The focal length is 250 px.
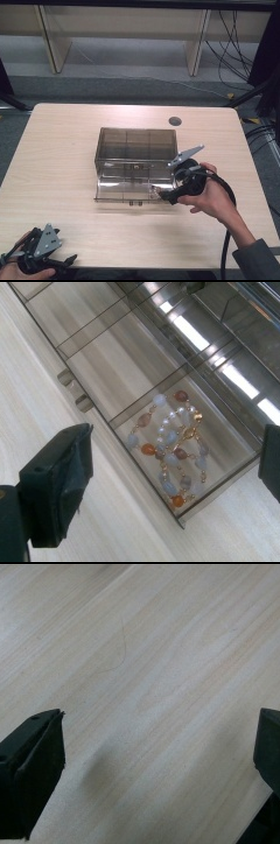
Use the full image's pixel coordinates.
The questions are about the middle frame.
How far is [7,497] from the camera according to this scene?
65 millimetres

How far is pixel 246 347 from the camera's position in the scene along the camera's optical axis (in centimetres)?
14.5

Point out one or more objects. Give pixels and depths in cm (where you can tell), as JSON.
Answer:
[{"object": "bead bracelet", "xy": [170, 449]}, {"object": "drawer", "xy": [98, 374], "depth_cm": 22.7}]

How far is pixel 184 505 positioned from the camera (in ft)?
0.50

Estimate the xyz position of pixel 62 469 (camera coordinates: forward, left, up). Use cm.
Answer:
(7.5, 2.2, -1.4)

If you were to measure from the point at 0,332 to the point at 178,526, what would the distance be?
239 mm

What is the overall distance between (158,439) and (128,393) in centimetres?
6.5

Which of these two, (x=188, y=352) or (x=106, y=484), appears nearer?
(x=106, y=484)

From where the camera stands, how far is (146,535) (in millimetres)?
185

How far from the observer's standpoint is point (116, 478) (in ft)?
0.65

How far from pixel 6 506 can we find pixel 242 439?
0.589 ft

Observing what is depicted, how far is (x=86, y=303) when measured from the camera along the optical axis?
0.822 feet

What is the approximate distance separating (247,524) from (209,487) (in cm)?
5.3

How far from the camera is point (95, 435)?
21.1cm

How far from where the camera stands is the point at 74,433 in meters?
0.09

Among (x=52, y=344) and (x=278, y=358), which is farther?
(x=52, y=344)

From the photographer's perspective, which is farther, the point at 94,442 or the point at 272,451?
the point at 94,442

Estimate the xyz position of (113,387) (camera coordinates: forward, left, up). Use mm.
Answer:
(222, 22, 30)
